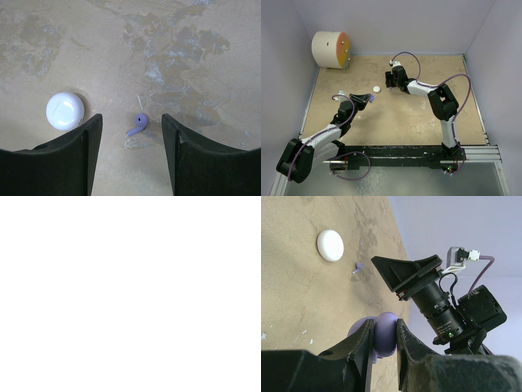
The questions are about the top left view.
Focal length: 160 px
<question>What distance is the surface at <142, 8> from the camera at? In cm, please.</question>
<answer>Around 20.2 cm.</answer>
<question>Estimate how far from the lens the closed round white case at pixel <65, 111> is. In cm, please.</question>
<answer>Close to 19.5 cm.</answer>
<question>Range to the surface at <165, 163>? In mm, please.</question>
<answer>It's about 190 mm away.</answer>
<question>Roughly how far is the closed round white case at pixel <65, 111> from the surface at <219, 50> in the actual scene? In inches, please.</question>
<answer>Best guess: 7.7 in.</answer>
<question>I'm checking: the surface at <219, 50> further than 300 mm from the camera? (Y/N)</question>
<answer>N</answer>
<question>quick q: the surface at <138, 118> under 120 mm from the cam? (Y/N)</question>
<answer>N</answer>
